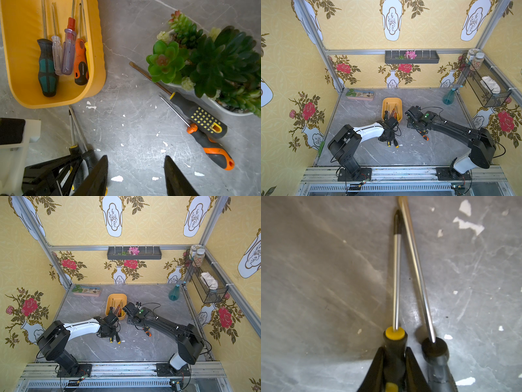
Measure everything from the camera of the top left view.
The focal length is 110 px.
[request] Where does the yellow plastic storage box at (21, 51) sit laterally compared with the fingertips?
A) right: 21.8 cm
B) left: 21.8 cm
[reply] B)
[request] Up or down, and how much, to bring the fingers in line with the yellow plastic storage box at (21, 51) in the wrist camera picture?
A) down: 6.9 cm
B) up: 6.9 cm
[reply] B)
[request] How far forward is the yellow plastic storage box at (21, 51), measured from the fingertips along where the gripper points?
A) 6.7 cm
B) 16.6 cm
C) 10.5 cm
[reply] B)
